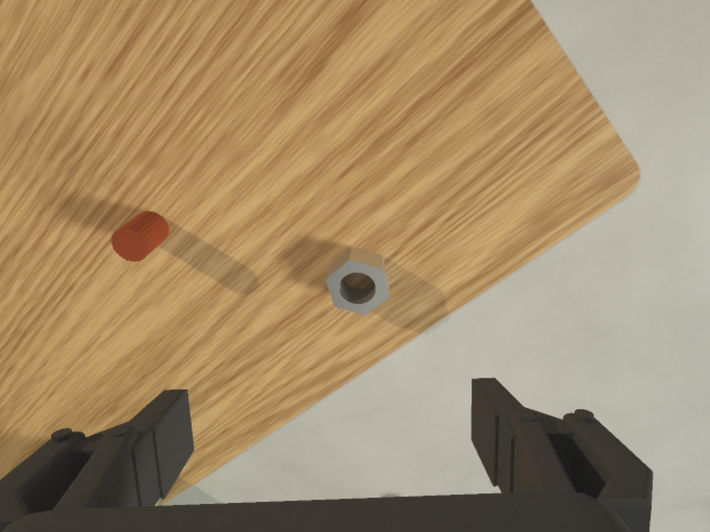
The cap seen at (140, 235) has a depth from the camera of 0.224 m.
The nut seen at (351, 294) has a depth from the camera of 0.253 m.
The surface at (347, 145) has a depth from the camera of 0.220 m.
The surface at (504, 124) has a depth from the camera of 0.210 m.
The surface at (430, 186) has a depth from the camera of 0.227 m.
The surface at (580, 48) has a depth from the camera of 0.193 m.
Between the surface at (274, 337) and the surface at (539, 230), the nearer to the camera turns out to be the surface at (539, 230).
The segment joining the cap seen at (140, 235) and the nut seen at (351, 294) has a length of 0.118 m.
